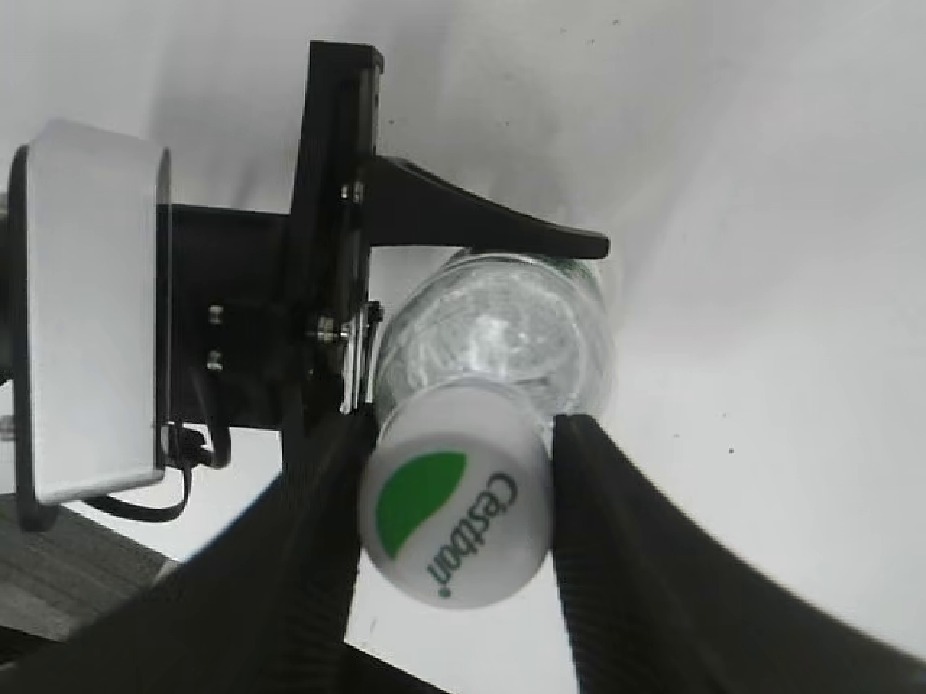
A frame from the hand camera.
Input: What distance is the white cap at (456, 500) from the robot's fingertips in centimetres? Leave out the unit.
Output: 1.7
